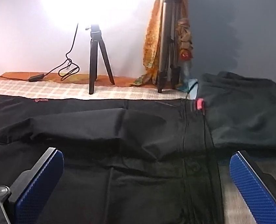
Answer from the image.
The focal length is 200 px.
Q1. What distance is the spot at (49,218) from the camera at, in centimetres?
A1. Roughly 26.6 cm from the viewpoint.

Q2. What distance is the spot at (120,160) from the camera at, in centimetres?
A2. Roughly 37.4 cm from the viewpoint.

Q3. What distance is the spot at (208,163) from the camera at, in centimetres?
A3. Roughly 35.2 cm from the viewpoint.

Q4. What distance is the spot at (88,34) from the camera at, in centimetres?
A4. Roughly 58.8 cm from the viewpoint.

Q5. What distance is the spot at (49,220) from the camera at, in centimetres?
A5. Roughly 26.4 cm from the viewpoint.

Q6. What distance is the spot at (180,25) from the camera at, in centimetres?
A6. Roughly 47.6 cm from the viewpoint.

